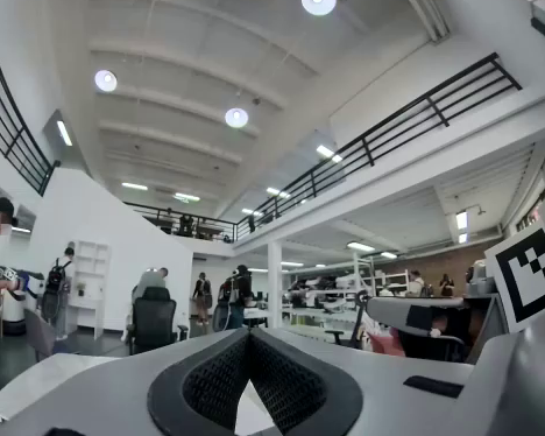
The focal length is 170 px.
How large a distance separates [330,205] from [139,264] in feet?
12.70

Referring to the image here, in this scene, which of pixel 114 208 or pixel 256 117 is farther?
pixel 256 117

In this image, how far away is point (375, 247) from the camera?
15.654ft

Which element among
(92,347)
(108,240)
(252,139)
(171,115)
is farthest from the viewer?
(252,139)

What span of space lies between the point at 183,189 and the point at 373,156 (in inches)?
277.94

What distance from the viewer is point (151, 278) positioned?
233.1 cm

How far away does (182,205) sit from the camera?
25.454 feet

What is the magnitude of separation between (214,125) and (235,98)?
42.12 inches

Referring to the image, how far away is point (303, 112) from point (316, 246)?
3.59m

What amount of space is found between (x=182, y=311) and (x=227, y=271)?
2.75m

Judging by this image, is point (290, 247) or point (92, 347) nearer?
point (92, 347)

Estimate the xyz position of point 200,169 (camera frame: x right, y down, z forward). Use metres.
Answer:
(-2.681, -1.917, 6.373)

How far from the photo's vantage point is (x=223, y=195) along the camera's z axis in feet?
24.25

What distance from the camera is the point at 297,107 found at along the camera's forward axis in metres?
4.35

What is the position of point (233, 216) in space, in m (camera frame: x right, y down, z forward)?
(-2.060, -0.118, 9.252)

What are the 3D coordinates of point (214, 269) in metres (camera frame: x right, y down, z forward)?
(-1.928, 1.739, 5.541)

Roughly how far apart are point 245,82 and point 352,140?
291.4 cm

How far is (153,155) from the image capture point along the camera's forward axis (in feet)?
17.39

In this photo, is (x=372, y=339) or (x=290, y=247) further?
(x=290, y=247)

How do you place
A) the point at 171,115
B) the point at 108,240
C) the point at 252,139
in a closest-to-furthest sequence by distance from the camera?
the point at 108,240 → the point at 171,115 → the point at 252,139

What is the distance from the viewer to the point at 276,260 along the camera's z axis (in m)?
3.91

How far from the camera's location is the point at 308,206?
3353 millimetres

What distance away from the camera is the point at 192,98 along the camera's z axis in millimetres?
4096
